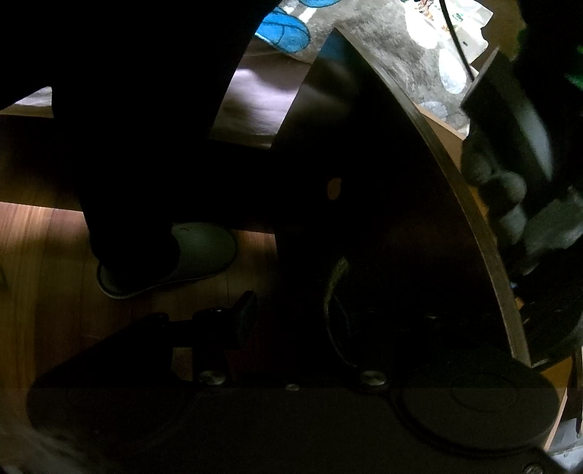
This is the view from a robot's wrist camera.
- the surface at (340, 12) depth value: 23cm
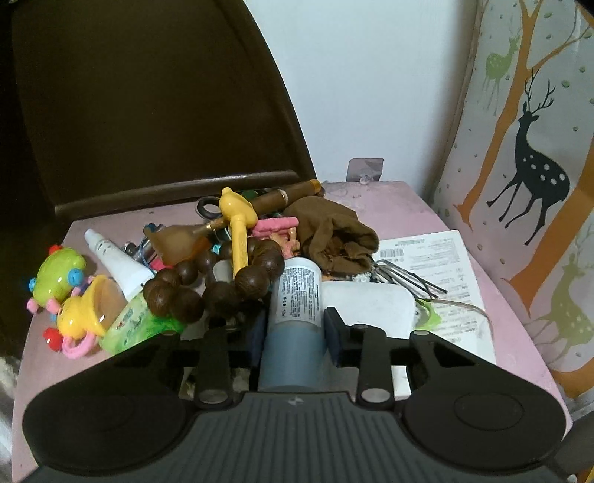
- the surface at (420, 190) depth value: 42cm
